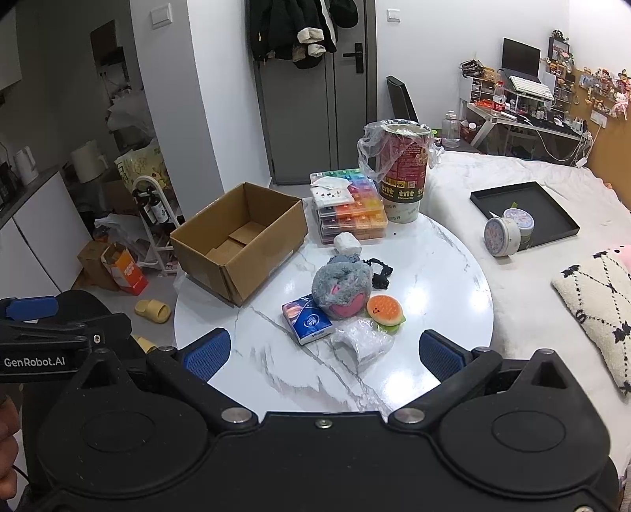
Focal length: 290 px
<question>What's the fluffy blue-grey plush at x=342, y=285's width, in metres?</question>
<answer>0.096m wide.</answer>
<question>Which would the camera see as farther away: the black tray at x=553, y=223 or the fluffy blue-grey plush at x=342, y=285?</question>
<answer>The farther one is the black tray.</answer>
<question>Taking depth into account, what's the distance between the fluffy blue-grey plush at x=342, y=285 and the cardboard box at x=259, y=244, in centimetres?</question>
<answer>It comes to 14.7cm.</answer>
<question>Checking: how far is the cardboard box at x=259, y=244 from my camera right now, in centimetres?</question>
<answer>Looks like 45.8cm.</answer>
